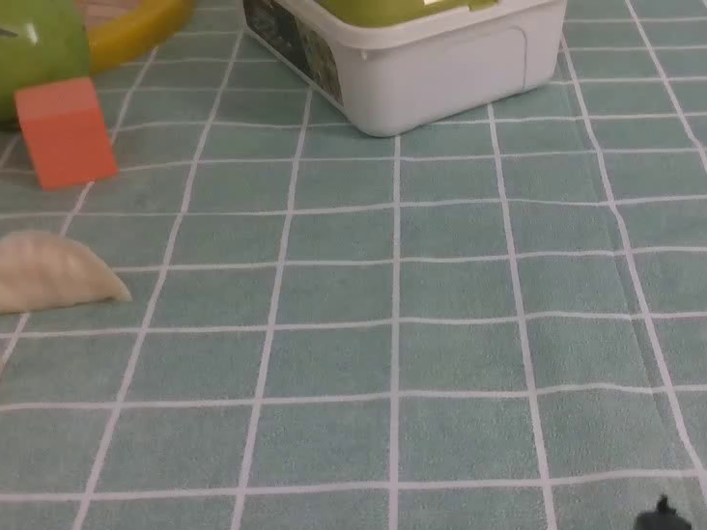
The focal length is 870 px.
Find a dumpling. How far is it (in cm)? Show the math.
Location: (39, 273)
Edges: (35, 231), (48, 308)
Size in pixels = sqrt((48 - 35)**2 + (308 - 231)**2) = 78 px
True size ~ 3.0 cm
Depth = focal length * true size / size in pixels = 870 * 3.0 / 78 = 33.5 cm
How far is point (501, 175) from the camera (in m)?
0.410
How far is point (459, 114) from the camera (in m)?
0.453
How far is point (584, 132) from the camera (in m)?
0.434
